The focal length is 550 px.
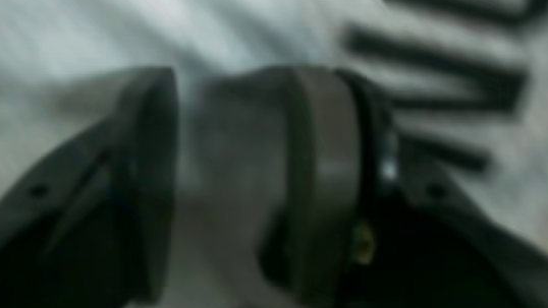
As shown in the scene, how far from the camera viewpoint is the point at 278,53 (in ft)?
0.43

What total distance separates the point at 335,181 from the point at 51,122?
2.83 inches

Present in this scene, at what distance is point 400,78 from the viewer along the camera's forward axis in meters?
0.13

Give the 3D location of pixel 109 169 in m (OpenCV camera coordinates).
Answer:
(-0.026, 0.002, 0.086)

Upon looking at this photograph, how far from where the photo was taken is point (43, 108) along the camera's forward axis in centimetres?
12.4

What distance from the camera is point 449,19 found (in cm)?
13.2

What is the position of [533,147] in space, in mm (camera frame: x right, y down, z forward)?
(62, -2, 137)

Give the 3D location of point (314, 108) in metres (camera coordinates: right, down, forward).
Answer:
(0.006, -0.008, 0.092)

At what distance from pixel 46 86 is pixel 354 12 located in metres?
0.07

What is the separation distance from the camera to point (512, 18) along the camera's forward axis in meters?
0.13

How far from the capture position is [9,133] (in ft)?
0.41

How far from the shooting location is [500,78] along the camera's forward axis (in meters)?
0.13

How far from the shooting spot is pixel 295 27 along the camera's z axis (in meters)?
0.13

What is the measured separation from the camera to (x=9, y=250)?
0.228 ft

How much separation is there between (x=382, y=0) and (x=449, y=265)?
2.93 inches

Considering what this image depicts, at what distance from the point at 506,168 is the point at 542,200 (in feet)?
0.04
